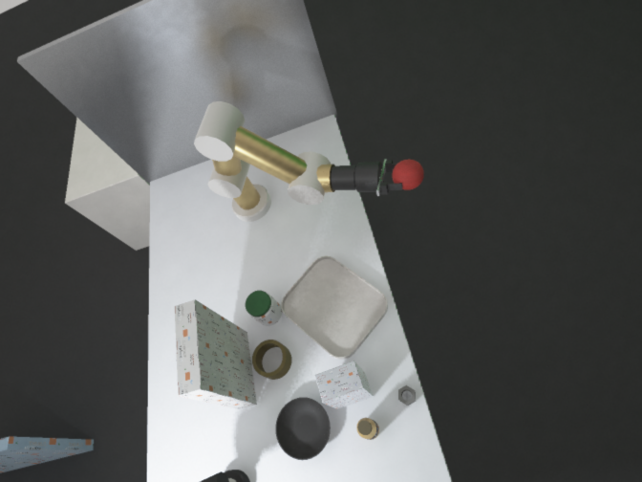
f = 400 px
Tell me: point column 230, row 177 or the box at column 343, row 385, which is nearer the camera?
I'd say the box at column 343, row 385.

Measure how far the bowl at column 303, row 428 and the box at column 343, row 385 are from each other. Report lengths in inches.
It comes to 8.5 in.

Quick one: depth of the bowl at column 303, row 428? Report lengths in inches.
Estimated at 39.6 in.

Estimate how far from the lens point column 354, row 195 is. Report lengths in inches.
That's 50.4 in.

